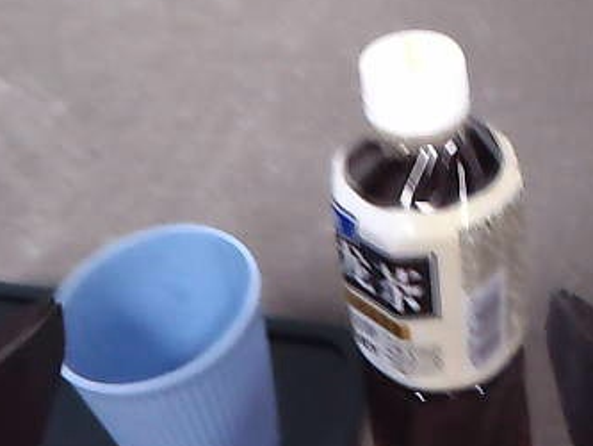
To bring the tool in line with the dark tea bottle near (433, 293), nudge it right.
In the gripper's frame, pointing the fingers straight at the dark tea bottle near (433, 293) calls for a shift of 3.8cm right and 6.2cm down.
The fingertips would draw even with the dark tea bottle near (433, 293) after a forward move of 10.3cm.
